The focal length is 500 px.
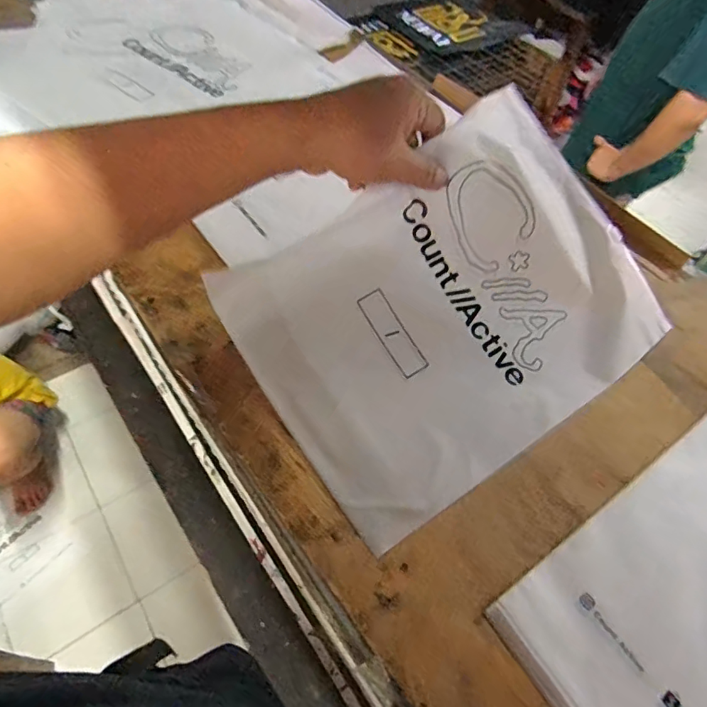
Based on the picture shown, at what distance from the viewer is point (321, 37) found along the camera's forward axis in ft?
2.379

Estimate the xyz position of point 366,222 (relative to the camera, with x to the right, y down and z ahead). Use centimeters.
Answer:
(1.1, -10.8, 40.7)

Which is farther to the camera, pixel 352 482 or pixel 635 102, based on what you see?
pixel 635 102

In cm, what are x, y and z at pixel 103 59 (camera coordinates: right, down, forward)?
(-34.2, -40.1, 67.7)

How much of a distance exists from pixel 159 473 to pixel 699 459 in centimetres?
97.0

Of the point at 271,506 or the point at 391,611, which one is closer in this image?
the point at 391,611

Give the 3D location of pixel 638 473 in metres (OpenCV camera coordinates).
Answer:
(0.215, 0.090, 0.373)

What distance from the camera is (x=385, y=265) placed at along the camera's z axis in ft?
1.360

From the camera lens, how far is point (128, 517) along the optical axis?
1.506 m

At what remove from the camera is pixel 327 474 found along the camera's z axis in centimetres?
35.1

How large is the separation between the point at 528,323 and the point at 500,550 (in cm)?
19.3

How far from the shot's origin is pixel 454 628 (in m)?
0.303

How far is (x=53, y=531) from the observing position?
4.805ft

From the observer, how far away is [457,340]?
41.6 centimetres

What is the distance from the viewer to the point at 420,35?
1.961 metres

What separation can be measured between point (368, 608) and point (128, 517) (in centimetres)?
142.5

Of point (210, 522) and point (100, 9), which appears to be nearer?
point (100, 9)

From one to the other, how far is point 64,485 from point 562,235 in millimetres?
1643

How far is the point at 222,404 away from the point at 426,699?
235 millimetres

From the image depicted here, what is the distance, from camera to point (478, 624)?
306 millimetres

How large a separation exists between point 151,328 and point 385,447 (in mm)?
218

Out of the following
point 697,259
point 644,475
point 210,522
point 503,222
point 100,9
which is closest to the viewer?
point 644,475

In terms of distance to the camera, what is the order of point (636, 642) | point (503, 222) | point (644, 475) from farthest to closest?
1. point (503, 222)
2. point (644, 475)
3. point (636, 642)
